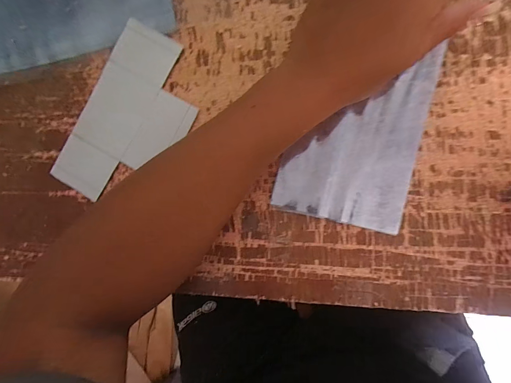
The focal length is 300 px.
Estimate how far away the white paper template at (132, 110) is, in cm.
27.9
